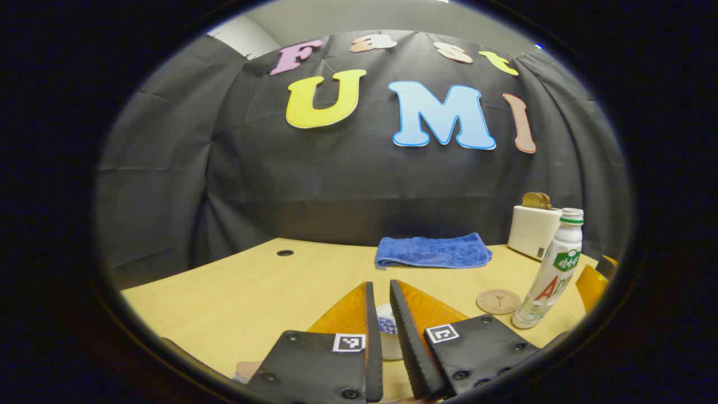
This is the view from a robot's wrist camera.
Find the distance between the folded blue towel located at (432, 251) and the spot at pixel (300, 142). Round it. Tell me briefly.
Close to 0.65 m.
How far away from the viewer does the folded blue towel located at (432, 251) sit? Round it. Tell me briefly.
I'd say 0.49 m.
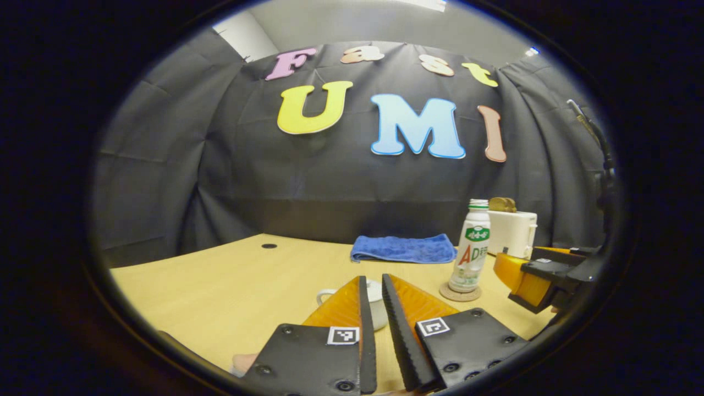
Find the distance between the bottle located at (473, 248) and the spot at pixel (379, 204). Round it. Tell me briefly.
Close to 0.44 m.
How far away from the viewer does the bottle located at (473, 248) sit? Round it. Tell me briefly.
I'd say 0.25 m.
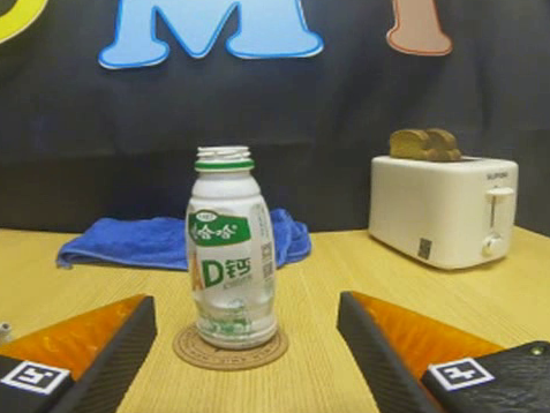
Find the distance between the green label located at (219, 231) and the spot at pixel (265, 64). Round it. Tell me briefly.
Close to 0.44 m.
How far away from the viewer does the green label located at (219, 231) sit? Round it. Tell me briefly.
I'd say 0.25 m.
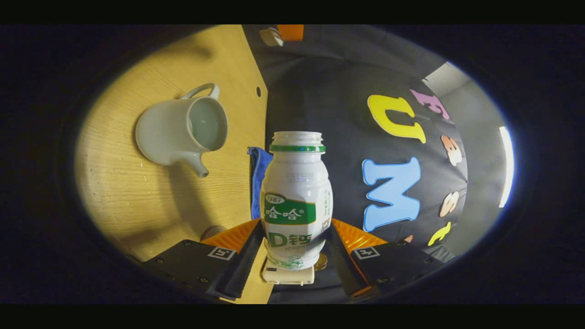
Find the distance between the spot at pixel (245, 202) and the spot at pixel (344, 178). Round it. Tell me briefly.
Close to 0.37 m.
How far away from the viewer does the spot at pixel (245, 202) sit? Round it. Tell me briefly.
I'd say 0.32 m.
